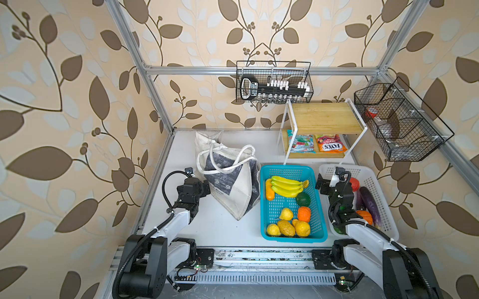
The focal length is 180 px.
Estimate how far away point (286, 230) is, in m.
0.785
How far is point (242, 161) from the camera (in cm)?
77.7
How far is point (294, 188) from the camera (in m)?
0.918
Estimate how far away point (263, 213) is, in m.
0.774
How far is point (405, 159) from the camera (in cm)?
78.0
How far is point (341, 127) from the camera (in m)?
0.779
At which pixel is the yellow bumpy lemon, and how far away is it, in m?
(285, 227), 0.791 m
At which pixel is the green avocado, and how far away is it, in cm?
(303, 199), 85.4 cm
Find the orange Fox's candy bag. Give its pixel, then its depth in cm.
(327, 144), 91.0 cm
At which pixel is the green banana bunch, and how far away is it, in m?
(283, 186), 0.916 m
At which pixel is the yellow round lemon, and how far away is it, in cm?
(302, 228), 77.5 cm
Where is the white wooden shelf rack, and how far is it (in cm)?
(307, 118), 81.8 cm
